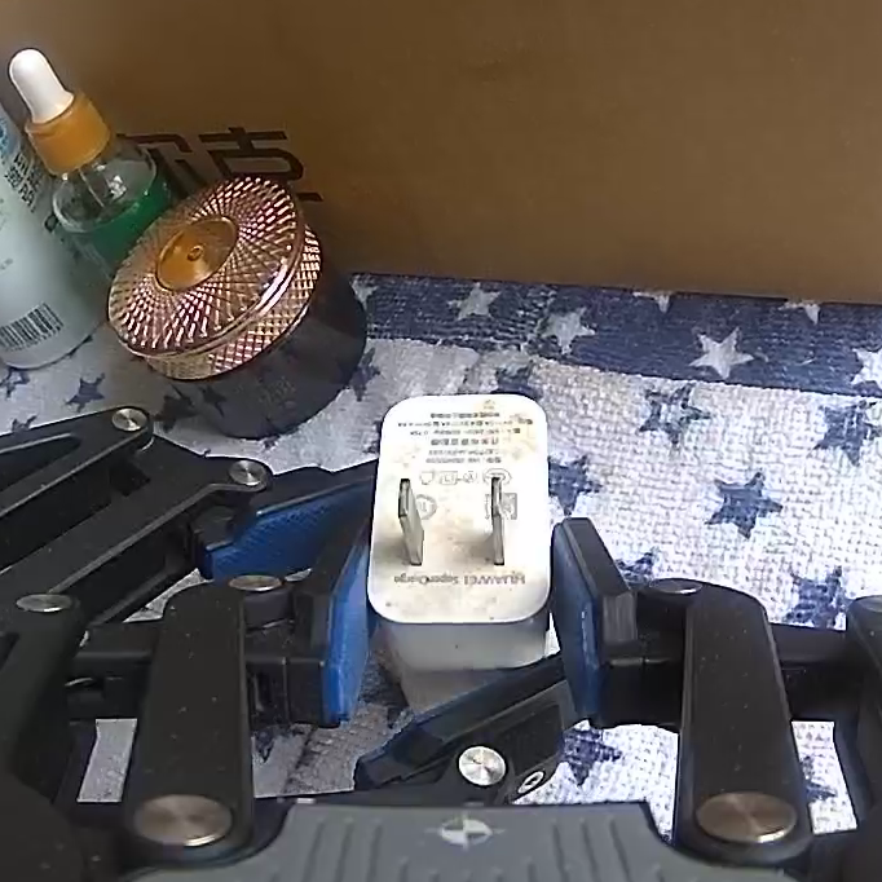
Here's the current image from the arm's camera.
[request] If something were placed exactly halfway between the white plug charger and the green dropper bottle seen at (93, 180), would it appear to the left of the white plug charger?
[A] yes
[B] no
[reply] [A]
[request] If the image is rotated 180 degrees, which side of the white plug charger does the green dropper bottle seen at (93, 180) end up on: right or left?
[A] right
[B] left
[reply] [A]
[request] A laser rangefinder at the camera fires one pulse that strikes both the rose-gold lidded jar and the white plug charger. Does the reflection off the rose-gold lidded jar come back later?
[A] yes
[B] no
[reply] [A]
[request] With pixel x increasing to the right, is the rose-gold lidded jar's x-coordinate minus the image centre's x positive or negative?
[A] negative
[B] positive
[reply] [A]
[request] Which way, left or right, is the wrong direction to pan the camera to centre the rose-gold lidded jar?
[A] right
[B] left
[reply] [A]
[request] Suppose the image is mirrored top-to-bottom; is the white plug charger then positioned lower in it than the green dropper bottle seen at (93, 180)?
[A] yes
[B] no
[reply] [B]
